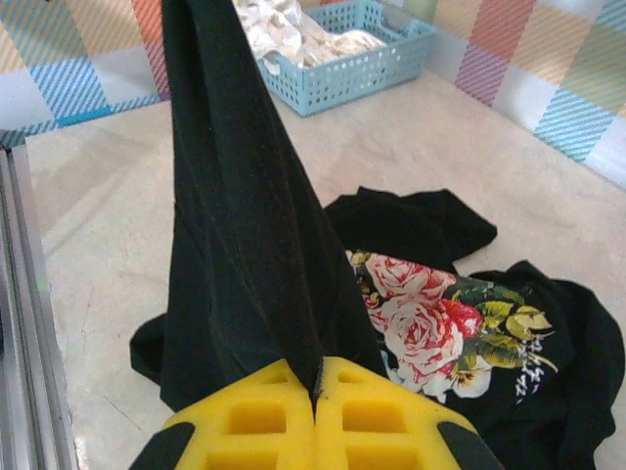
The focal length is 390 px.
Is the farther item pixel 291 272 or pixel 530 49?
pixel 530 49

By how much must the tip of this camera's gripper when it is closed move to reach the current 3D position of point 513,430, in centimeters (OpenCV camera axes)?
(15.5, 11.3, 19.8)

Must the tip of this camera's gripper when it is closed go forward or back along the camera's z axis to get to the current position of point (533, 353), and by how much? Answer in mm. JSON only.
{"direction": "forward", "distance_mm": 217}

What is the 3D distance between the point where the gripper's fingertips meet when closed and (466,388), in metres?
0.267

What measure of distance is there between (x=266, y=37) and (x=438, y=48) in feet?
1.077

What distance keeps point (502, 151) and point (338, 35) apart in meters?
0.375

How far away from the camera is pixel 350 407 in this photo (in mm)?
70

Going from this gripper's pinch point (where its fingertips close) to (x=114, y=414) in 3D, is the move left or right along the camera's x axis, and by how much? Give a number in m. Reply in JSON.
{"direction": "left", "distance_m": 0.166}

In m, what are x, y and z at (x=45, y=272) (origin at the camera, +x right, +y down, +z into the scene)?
(-0.290, 0.040, 0.420)

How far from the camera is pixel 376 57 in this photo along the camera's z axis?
2.028ft

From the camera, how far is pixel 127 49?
2.047ft

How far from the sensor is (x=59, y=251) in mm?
439

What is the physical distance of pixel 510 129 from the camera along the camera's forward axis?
615 mm

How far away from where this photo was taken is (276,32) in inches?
24.62

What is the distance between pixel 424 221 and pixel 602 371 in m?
0.201

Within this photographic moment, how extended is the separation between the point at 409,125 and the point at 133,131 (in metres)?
0.435

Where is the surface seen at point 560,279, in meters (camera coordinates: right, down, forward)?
(0.263, 0.045, 0.397)

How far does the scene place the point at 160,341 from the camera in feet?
1.068

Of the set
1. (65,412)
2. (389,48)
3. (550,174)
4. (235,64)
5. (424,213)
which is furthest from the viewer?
(389,48)

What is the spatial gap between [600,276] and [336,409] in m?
0.486

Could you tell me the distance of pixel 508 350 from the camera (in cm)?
31.9

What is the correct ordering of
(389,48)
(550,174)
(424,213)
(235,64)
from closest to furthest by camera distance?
1. (235,64)
2. (424,213)
3. (550,174)
4. (389,48)

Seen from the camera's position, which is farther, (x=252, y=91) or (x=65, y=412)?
(x=65, y=412)

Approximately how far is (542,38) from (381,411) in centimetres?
65.8

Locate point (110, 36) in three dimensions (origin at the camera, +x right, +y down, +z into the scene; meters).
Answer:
(-0.312, -0.313, 0.598)

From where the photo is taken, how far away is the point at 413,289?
34.4 centimetres

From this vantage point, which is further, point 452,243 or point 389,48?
point 389,48
